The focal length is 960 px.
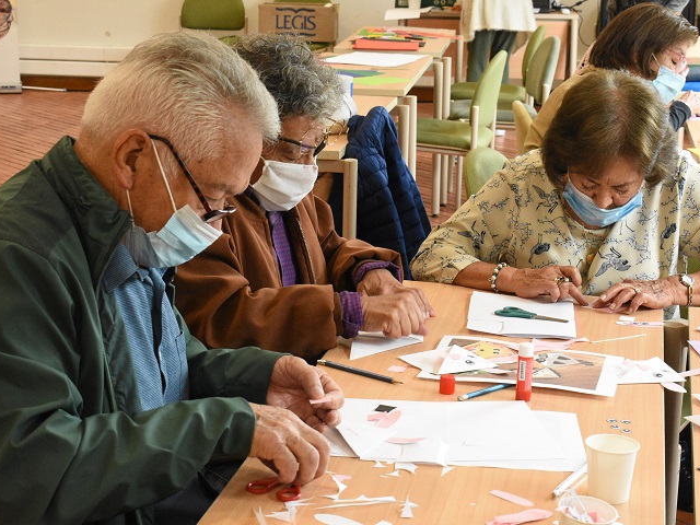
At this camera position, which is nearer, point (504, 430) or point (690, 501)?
point (504, 430)

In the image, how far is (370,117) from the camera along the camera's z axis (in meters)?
3.39

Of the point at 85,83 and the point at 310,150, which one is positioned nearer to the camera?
the point at 310,150

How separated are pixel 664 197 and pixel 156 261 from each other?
1.47m

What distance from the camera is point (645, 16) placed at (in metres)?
3.48

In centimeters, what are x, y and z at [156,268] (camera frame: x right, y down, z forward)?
(-32, 1, 161)

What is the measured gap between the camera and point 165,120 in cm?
140

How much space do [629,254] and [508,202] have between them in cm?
34

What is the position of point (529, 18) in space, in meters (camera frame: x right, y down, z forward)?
(1.49, -2.02, 7.96)

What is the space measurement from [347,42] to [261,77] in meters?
4.25

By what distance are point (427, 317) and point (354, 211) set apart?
118cm

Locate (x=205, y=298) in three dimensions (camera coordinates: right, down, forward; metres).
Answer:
(-0.31, 0.08, 2.04)

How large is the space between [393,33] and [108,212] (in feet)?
17.9

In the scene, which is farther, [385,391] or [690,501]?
[690,501]

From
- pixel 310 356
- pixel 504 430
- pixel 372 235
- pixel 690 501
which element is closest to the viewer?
pixel 504 430

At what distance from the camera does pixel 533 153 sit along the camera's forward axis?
8.49 feet

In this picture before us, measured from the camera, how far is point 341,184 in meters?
3.44

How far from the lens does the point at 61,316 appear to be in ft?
4.45

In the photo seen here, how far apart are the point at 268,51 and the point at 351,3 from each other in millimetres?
7821

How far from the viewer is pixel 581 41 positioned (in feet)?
31.9

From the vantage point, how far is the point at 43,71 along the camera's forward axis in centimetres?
991

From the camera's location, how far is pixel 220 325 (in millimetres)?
2074

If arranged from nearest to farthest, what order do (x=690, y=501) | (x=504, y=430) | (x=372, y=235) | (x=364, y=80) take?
(x=504, y=430), (x=690, y=501), (x=372, y=235), (x=364, y=80)
